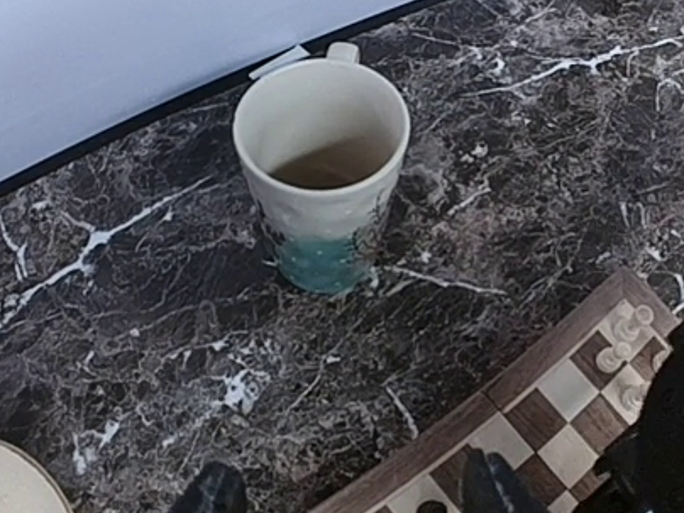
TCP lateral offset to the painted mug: Left 1.5cm
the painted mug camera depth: 35.5cm
